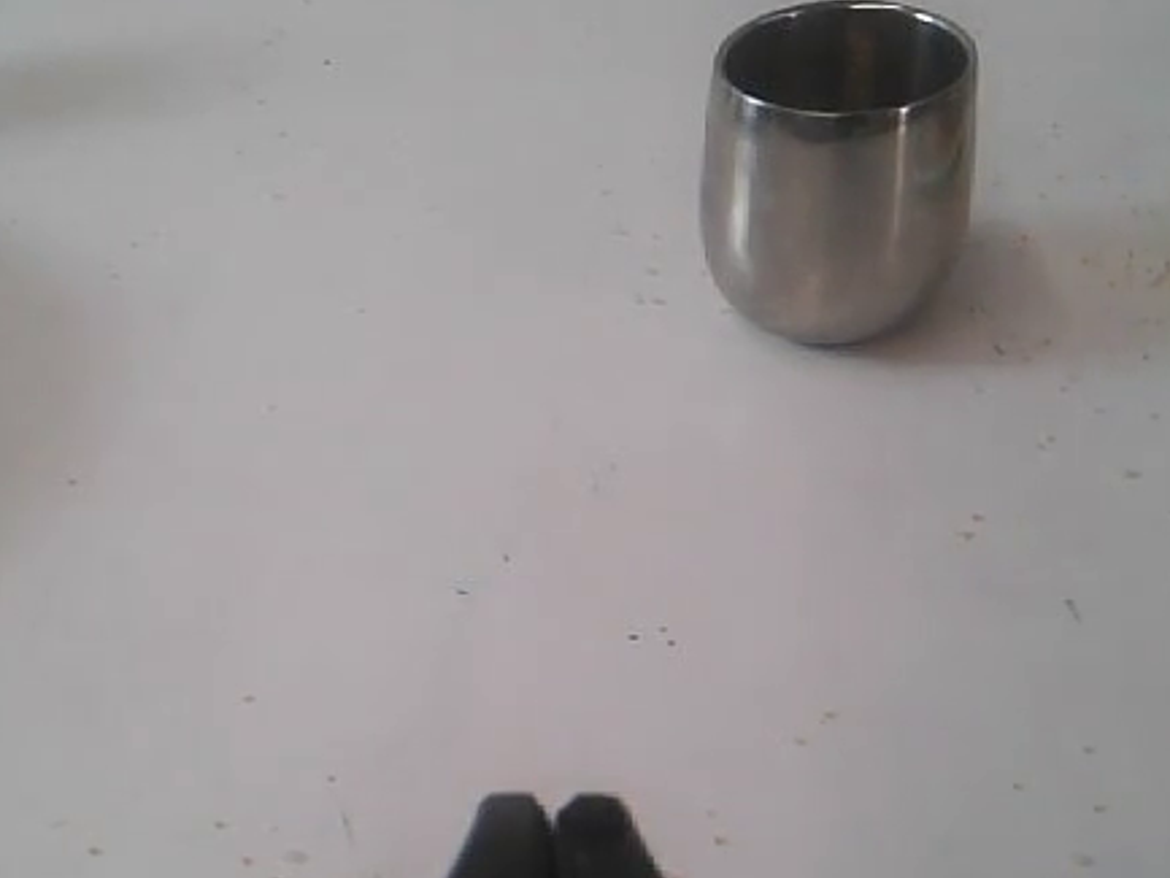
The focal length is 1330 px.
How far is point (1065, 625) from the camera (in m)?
0.295
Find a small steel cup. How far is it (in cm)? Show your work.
Location: (836, 220)
Edges: (706, 162), (970, 182)
Size in the image = sqrt((970 - 706)^2 + (182 - 162)^2) = 265 px
Actual size ≈ 6.8 cm
Depth = focal length * actual size / size in the image = 1330 * 6.8 / 265 = 34.1 cm
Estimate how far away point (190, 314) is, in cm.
42.2
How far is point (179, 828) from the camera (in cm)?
27.3
